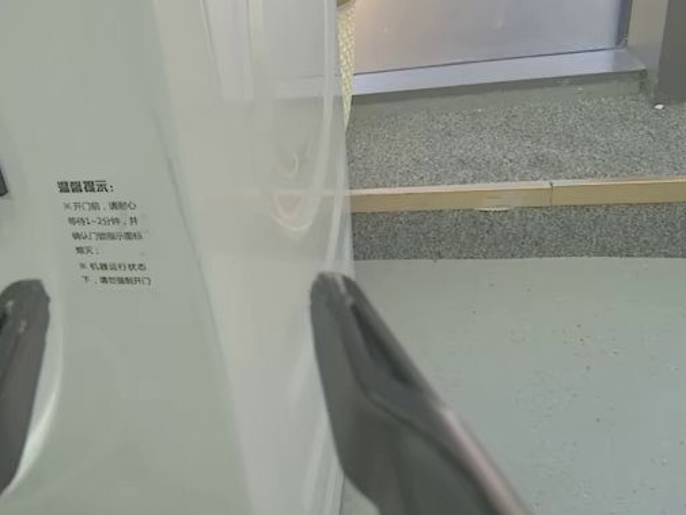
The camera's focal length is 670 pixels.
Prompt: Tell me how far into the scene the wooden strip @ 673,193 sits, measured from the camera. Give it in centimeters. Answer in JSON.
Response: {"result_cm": 95}

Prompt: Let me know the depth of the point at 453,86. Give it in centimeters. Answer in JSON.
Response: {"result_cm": 114}

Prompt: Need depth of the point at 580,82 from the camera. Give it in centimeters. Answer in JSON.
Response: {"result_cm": 117}

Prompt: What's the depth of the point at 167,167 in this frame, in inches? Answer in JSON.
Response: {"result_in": 9}

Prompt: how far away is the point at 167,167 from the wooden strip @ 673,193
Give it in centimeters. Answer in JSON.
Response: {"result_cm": 86}

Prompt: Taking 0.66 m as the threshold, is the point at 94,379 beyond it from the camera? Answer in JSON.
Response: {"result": false}

